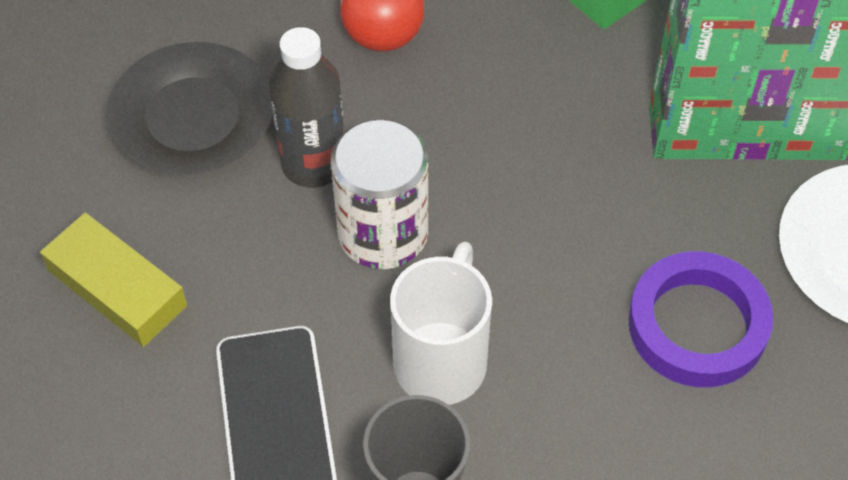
Input: Point (659, 0) or the bottle @ (306, 109): which one is nearer the camera? Use a full sentence.
Output: Between the bottle @ (306, 109) and point (659, 0), the nearer to the camera turns out to be the bottle @ (306, 109).
Input: Estimate the camera's range to the mug @ (441, 315). A rough figure will do. Tell me briefly.
Output: The mug @ (441, 315) appears at a camera distance of 45in.
Input: Is the block @ (114, 279) more than 100in from where the picture was taken? Return a boolean.
Output: False
Input: How far off is point (394, 76) from whoever took this picture? A rough figure will do. Tell me briefly.
Output: Measured from the camera, point (394, 76) is 50in away.
Input: At what distance from the camera does point (663, 351) appear? A rough figure will do. Tell me briefly.
Output: Measured from the camera, point (663, 351) is 44in away.
Input: does the camera sit more than 81in from point (322, 95)
Return a boolean.
Output: False
Input: Depth of point (826, 86) from the viewer? A rough figure will do. Use a full sentence.
Output: From where the picture was taken, point (826, 86) is about 45in away.
